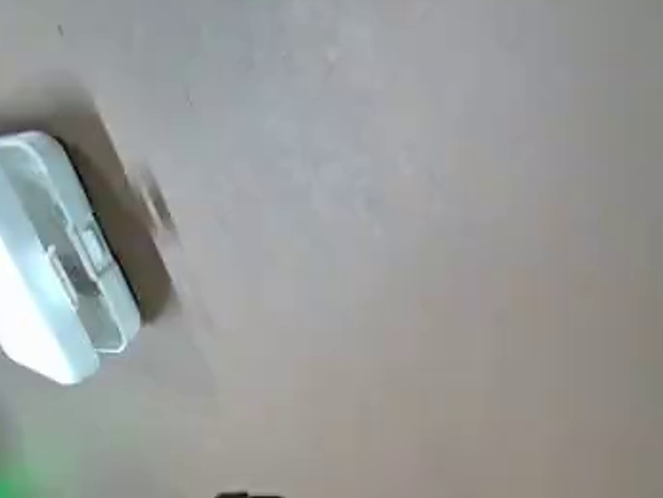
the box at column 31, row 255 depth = 30.8 centimeters.
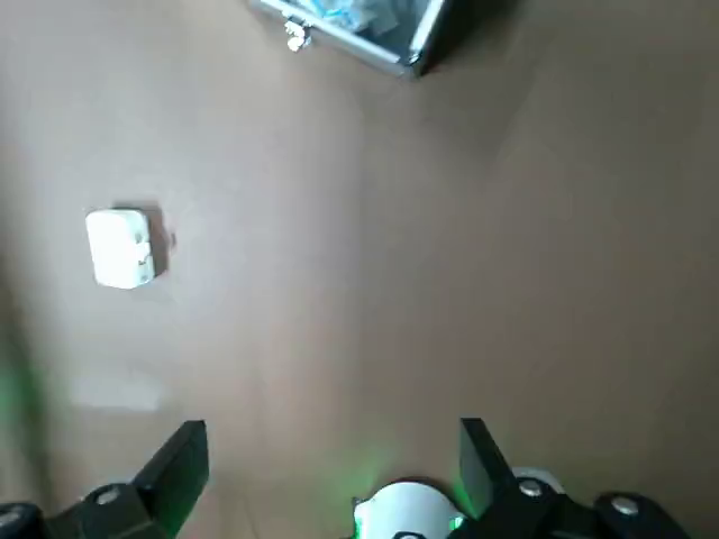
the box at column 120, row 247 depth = 60.7 centimeters.
